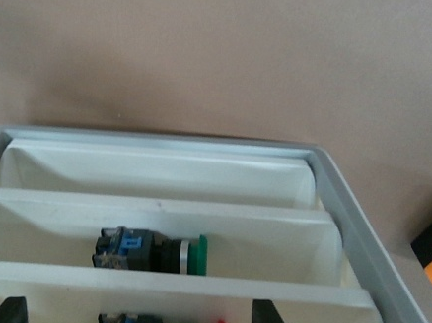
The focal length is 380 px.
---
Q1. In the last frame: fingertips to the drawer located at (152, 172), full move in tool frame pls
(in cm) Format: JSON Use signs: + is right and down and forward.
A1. {"right_cm": 0.0, "down_cm": -5.1, "forward_cm": 16.8}

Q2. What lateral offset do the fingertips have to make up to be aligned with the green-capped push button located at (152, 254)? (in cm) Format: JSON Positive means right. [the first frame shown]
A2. {"right_cm": 0.2}

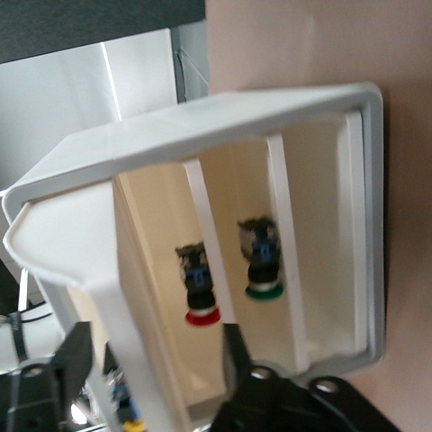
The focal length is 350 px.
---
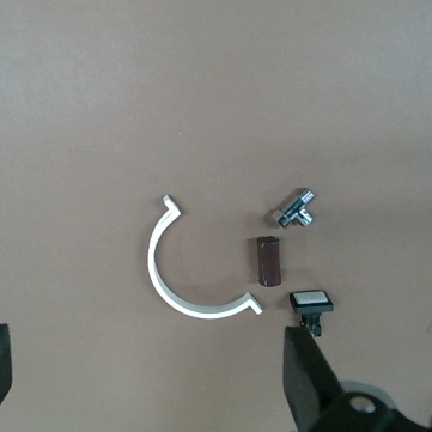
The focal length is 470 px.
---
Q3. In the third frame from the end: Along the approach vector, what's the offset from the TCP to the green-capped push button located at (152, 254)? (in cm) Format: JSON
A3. {"value_cm": 10.0}

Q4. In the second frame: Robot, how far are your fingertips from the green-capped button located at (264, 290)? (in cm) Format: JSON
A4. {"value_cm": 20.4}

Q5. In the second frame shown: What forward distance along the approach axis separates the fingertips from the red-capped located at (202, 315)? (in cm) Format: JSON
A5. {"value_cm": 18.1}

